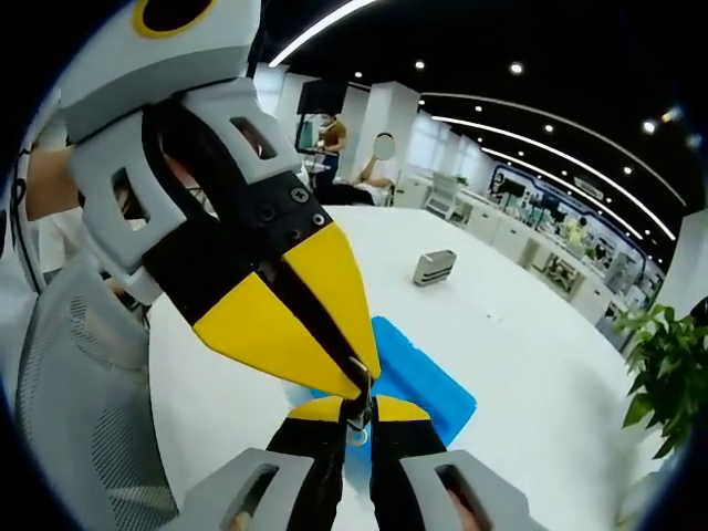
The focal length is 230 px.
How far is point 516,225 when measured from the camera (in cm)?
225.4

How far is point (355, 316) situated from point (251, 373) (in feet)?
0.801

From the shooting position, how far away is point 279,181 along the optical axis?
0.063 m

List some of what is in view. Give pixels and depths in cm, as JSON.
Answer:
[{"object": "blue container", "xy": [426, 379], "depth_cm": 25.5}, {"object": "small grey block", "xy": [434, 267], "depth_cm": 49.2}]

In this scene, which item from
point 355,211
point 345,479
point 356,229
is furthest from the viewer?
point 355,211

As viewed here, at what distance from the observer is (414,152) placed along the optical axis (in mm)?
4530

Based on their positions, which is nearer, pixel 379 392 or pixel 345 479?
pixel 345 479

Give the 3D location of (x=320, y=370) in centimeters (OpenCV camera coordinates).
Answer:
(-1.0, 2.5, 6.0)

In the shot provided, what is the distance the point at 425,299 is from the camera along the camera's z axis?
464 millimetres

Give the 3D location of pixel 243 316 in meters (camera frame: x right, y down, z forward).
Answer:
(-0.027, 0.009, 0.049)

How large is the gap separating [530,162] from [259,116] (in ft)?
21.946

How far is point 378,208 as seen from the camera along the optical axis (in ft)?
3.213

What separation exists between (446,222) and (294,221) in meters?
1.129

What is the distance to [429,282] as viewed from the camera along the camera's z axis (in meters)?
0.513

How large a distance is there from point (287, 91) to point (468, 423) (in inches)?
192.20

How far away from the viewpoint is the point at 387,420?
3.07 inches

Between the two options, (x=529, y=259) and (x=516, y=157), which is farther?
(x=516, y=157)

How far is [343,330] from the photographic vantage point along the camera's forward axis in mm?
65
